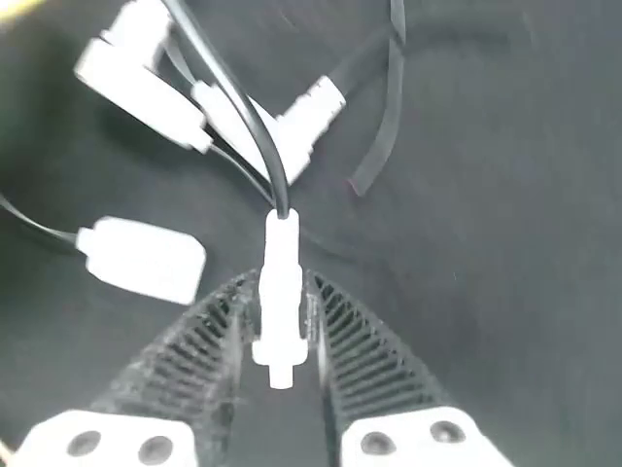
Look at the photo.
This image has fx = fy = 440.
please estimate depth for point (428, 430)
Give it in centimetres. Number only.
7.6
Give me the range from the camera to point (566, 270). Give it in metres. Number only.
0.288
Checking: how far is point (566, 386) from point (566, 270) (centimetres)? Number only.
7.8
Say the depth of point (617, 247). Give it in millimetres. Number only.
294
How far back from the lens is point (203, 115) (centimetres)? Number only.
22.4
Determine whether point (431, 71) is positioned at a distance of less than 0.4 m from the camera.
yes
